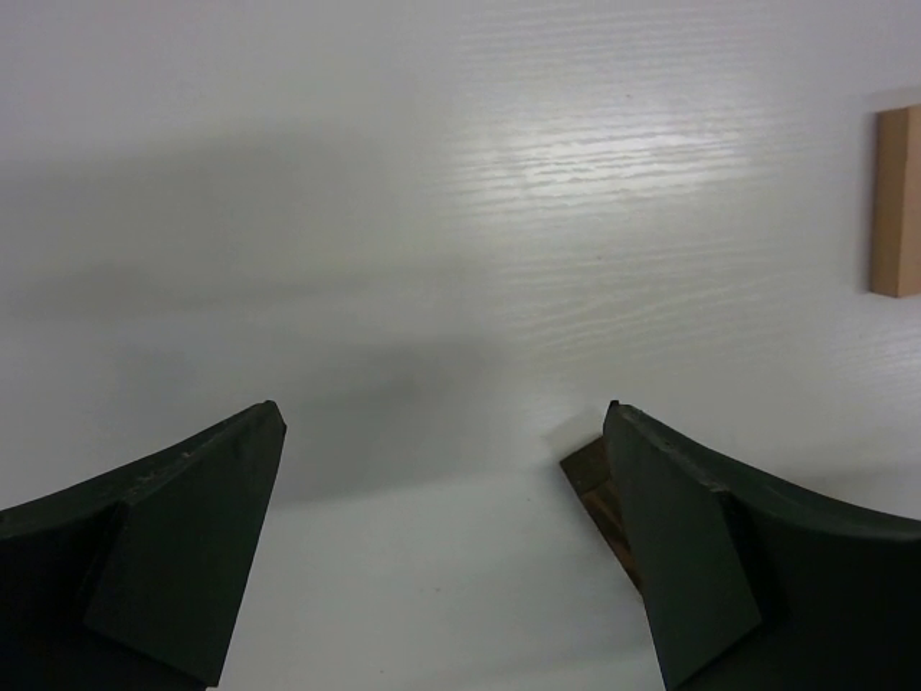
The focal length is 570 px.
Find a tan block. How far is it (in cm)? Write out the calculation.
Location: (898, 202)
Opposite edges: (894, 110), (894, 297)
Size in the image = 297 - 110 = 187 px
Real size ≈ 7.4 cm
Distance from the camera = focal length · real size / size in the image = 570 · 7.4 / 187 = 22.6 cm
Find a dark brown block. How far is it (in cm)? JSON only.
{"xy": [587, 482], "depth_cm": 22.7}
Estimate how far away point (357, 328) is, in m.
0.223
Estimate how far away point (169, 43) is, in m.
0.190
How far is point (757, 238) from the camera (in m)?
0.231
